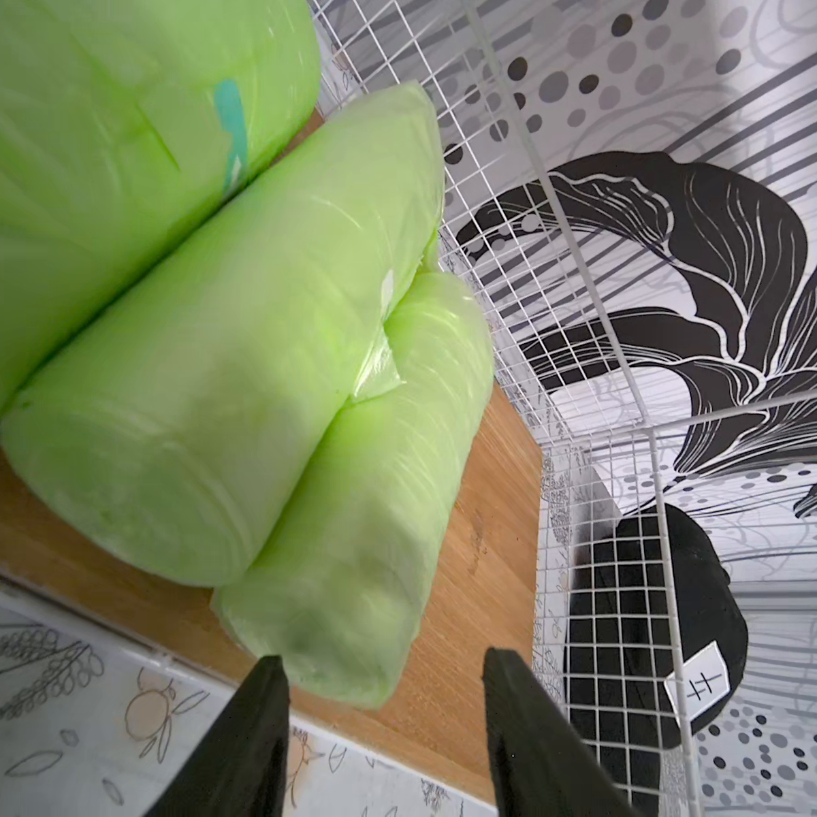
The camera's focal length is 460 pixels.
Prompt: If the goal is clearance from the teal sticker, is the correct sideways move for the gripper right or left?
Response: right

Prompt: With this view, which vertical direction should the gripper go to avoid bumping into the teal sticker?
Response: down

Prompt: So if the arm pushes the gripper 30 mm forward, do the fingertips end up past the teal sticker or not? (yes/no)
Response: No

